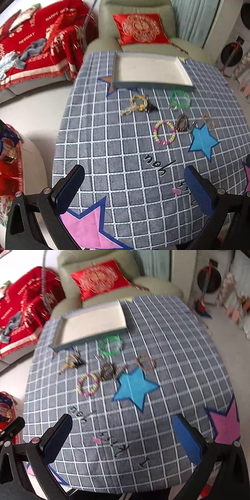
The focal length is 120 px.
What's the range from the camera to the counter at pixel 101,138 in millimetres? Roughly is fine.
roughly 304 mm
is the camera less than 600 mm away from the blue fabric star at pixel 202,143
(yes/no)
yes
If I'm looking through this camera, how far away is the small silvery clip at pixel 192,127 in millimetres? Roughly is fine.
roughly 318 mm
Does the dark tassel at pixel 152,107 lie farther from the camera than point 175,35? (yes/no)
no
